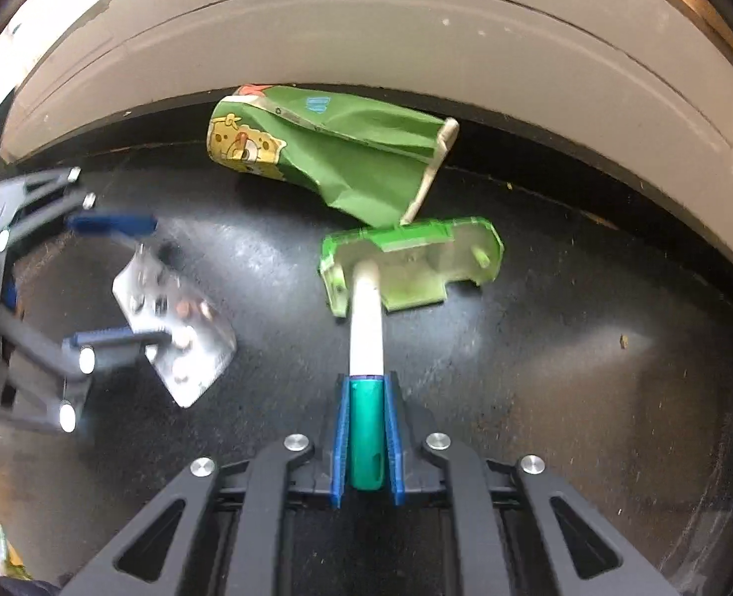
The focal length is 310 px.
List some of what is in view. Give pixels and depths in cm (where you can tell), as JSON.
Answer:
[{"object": "black counter", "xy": [588, 357], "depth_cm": 12.9}, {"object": "green-headed razor", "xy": [365, 331], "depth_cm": 12.5}, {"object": "crumpled green snack bag", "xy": [330, 152], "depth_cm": 14.0}, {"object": "grey curved wall", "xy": [415, 48]}]

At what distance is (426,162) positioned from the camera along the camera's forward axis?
0.133 m

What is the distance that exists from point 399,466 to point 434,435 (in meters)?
0.014

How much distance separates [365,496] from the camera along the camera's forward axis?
0.370 ft

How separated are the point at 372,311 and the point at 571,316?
0.108 m

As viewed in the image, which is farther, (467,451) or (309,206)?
(309,206)

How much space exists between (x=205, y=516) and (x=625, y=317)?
21.7 cm

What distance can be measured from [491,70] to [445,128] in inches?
2.23

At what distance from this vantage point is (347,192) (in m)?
0.149

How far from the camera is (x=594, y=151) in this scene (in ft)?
0.441

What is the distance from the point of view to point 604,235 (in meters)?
0.156

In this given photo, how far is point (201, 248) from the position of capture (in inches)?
6.36

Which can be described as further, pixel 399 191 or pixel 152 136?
pixel 152 136

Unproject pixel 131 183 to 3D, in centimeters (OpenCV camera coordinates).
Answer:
(-20.6, -10.3, 19.4)

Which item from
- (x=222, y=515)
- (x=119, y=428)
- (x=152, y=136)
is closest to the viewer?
(x=222, y=515)

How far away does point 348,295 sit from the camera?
13.7 cm

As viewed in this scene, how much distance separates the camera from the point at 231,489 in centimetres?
6.1

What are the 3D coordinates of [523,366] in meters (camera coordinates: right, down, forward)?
(0.075, 0.032, 0.130)
